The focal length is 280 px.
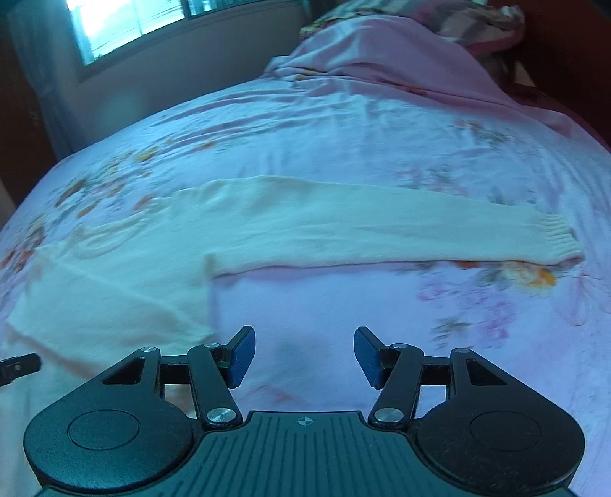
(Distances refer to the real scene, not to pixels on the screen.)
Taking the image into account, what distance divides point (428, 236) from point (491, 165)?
8.14 inches

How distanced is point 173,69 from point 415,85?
1600 mm

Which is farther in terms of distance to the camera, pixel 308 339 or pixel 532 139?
pixel 532 139

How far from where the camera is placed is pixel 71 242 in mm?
351

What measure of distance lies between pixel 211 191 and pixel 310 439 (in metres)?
0.36

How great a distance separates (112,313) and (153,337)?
0.07 metres

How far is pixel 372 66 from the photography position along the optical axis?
545 mm

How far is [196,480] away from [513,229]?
321mm

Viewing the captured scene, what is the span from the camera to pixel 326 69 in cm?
63.5

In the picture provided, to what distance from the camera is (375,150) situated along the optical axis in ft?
1.23

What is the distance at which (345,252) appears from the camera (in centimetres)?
25.0

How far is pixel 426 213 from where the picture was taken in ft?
0.89

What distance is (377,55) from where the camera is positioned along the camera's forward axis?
520 millimetres

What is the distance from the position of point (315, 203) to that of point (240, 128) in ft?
1.08

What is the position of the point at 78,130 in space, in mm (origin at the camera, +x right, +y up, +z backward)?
(-1635, 958, -1385)

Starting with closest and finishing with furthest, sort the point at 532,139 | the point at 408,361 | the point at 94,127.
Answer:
the point at 408,361, the point at 532,139, the point at 94,127

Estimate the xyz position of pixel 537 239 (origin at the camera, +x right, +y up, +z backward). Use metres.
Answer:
(0.244, 0.026, -0.227)

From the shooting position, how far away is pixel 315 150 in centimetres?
39.5

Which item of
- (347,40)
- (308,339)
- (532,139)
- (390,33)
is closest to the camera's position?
(308,339)

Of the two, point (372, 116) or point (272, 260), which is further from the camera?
point (372, 116)

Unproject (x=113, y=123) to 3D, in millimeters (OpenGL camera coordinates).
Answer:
(-1320, 967, -1458)

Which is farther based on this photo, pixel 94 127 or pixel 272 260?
pixel 94 127

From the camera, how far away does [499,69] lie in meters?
0.55
